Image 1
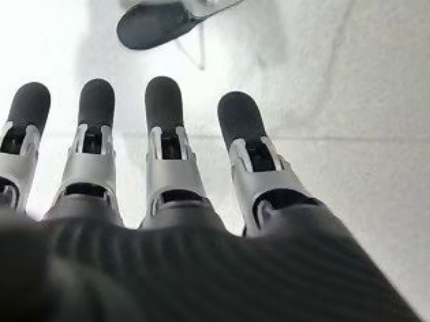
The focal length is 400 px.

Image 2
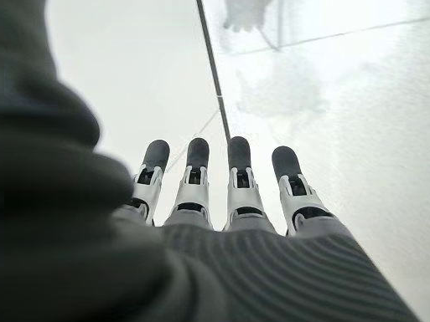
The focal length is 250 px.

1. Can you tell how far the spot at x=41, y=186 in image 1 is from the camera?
About 58 centimeters.
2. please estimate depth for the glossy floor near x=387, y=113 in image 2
About 52 centimeters.
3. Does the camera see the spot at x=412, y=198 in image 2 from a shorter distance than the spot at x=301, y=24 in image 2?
No.
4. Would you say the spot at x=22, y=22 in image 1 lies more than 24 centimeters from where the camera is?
Yes.
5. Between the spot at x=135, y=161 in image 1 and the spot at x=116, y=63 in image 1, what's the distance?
About 14 centimeters.
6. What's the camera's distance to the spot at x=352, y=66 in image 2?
About 50 centimeters.
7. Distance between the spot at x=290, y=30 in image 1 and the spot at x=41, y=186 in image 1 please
About 40 centimeters.
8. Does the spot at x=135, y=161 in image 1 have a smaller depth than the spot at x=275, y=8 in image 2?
No.
